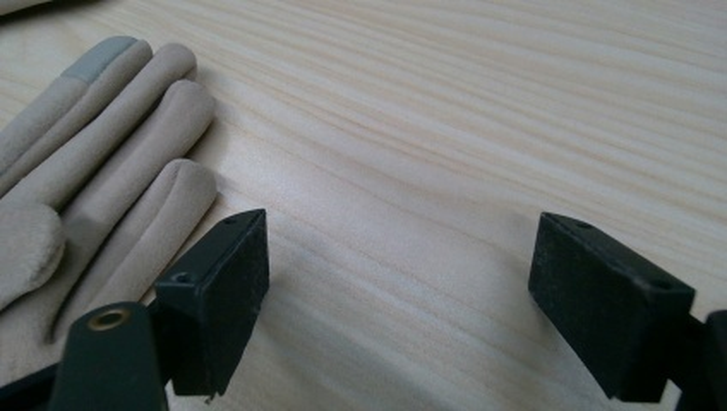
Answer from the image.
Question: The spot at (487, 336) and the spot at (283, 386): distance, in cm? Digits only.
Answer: 5.5

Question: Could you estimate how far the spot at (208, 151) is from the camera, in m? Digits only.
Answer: 0.132

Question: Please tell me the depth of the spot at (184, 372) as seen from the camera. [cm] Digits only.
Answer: 6.2

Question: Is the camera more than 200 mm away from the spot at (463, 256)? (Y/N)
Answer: N

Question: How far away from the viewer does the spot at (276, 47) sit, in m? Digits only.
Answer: 0.158

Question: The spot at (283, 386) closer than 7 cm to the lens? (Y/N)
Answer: N

